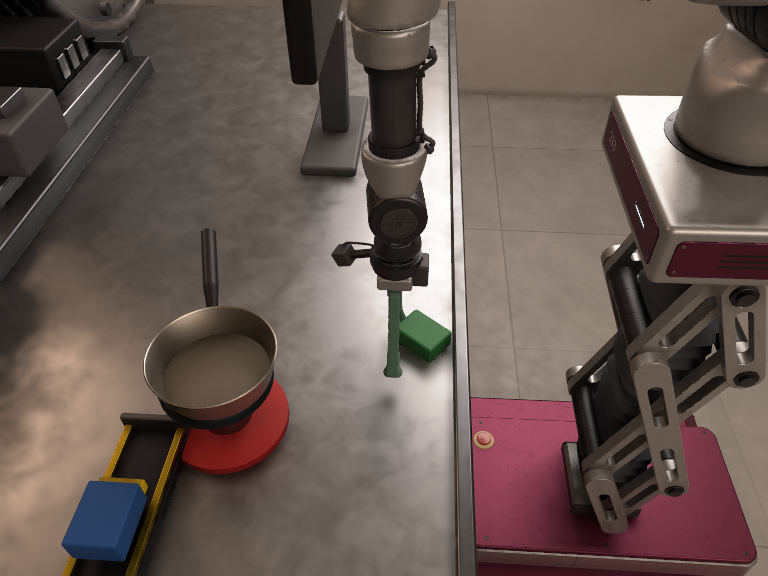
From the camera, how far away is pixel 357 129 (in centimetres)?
140.3

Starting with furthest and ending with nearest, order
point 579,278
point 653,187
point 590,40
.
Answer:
point 590,40
point 579,278
point 653,187

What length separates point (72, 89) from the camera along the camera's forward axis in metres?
1.42

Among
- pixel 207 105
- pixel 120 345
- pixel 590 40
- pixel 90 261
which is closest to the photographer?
pixel 120 345

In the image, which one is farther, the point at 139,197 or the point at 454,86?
the point at 454,86

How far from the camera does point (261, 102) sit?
1.54 m

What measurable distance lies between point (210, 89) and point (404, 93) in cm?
111.3

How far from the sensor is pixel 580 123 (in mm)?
2978

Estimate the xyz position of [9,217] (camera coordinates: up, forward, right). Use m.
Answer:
(0.130, 1.139, -0.692)

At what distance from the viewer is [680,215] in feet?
2.13

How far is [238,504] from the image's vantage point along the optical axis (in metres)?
0.79

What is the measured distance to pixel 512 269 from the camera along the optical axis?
7.372 ft

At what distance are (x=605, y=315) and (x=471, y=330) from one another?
1.522 feet

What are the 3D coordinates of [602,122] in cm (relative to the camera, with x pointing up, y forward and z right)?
(80.1, 298.4, 105.8)

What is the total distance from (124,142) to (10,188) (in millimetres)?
304

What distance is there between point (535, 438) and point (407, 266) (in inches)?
32.13

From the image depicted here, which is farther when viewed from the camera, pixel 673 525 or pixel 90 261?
pixel 673 525

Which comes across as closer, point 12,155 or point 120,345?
point 120,345

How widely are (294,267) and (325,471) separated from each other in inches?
16.18

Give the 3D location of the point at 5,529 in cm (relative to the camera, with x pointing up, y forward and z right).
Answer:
(-30.2, 77.1, -47.4)

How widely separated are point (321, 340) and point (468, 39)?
7.997 ft

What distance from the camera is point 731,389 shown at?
6.116 ft

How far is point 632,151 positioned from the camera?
754 millimetres
